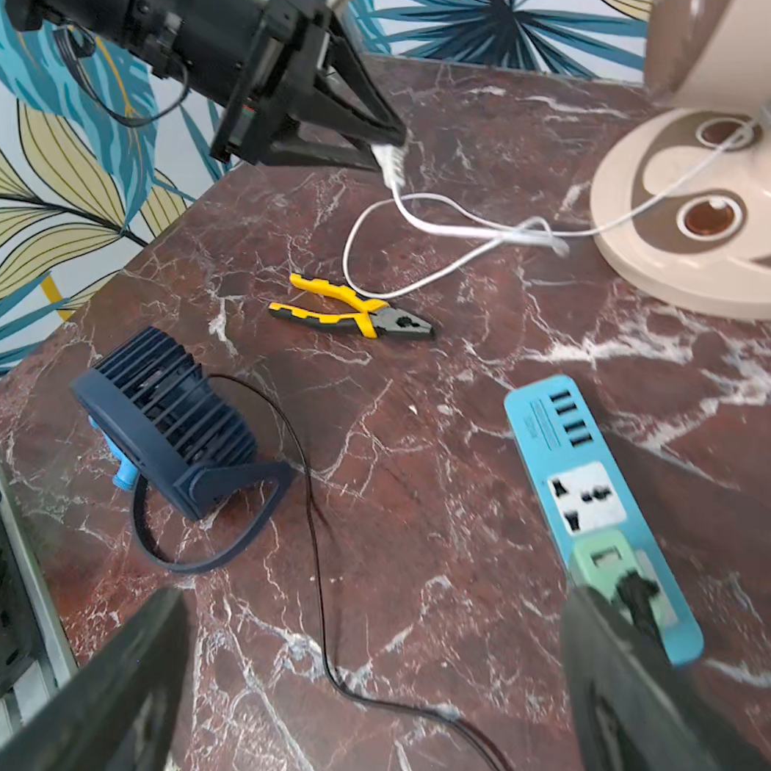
the power strip at (587, 498) depth value: 0.290m
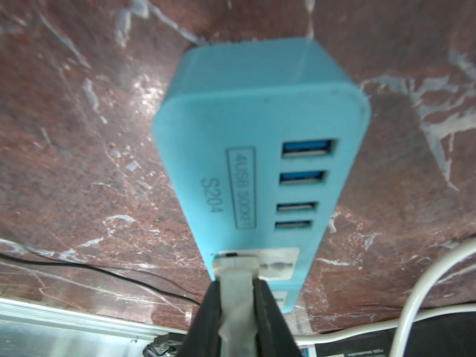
the white plug at (237, 308) depth value: 0.076m
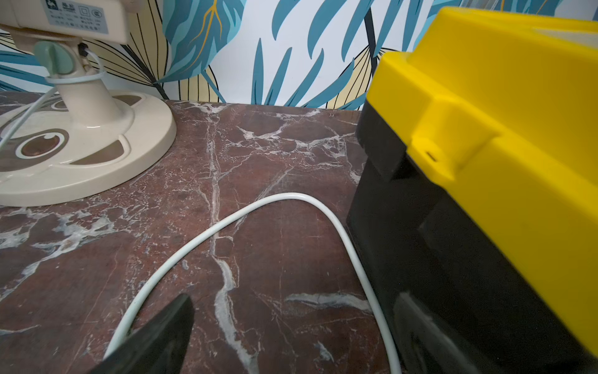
the yellow toolbox at (485, 130) depth value: 0.079m
